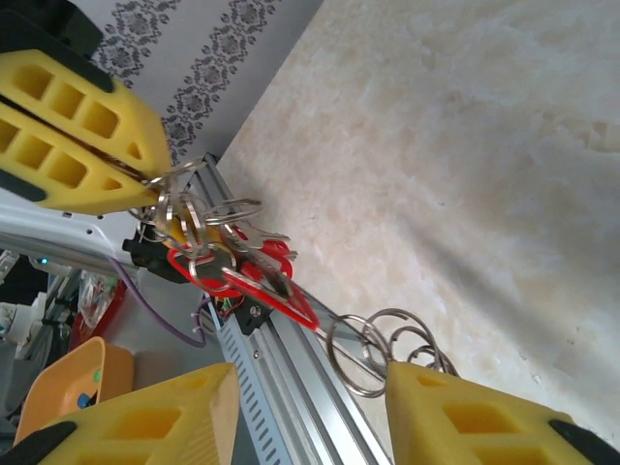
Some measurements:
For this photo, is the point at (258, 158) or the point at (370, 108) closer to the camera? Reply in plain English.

The nearer one is the point at (370, 108).

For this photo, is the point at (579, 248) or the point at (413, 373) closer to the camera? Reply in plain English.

The nearer one is the point at (413, 373).

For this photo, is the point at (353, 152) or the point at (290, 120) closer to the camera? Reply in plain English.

The nearer one is the point at (353, 152).

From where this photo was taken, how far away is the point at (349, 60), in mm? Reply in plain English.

It's 506 millimetres away.

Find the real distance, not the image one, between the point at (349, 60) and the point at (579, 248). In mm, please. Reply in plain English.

About 377 millimetres apart.

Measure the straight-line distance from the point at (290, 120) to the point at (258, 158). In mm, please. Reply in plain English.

Close to 77 millimetres.

